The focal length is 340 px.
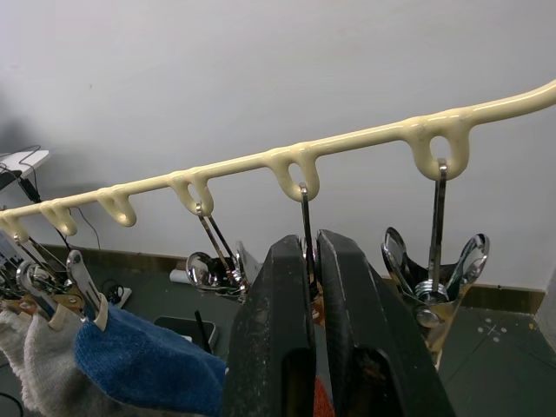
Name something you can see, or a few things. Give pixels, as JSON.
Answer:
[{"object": "empty clip", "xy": [434, 270]}, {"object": "light grey sock", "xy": [44, 365]}]

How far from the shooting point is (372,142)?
0.363ft

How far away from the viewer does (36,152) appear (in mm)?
985

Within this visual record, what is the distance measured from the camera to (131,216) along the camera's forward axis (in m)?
0.16

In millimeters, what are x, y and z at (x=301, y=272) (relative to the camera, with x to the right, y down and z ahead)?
(5, 15, 77)

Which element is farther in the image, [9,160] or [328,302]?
[9,160]

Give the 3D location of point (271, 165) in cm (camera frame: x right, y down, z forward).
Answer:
(-0.2, -1.4, 11.9)

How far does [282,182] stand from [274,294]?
5.7 centimetres

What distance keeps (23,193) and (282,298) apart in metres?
1.28

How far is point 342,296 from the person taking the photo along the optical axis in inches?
2.73

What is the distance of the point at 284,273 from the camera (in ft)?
0.25

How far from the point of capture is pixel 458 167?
4.11 inches

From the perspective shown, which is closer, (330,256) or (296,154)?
(330,256)

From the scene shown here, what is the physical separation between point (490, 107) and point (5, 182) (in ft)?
3.68

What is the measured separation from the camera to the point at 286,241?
3.74 inches

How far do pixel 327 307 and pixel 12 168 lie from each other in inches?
45.35

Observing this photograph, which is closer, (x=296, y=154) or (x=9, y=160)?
(x=296, y=154)

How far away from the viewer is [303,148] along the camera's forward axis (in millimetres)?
113
